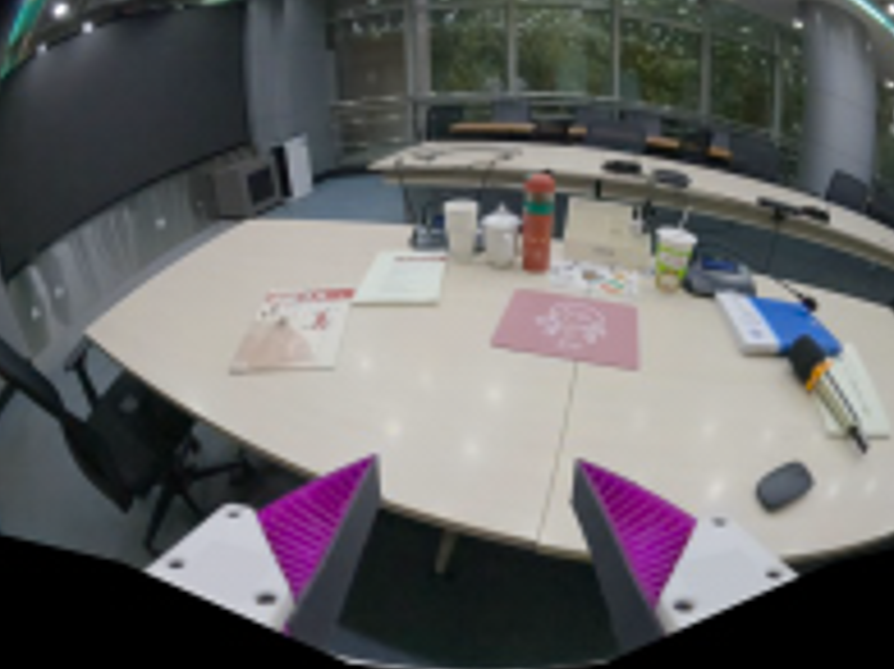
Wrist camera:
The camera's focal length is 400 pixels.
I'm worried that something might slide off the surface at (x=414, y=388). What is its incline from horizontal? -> 0°
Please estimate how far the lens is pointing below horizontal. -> 35°
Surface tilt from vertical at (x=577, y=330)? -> 89°
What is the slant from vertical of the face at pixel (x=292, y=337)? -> 88°
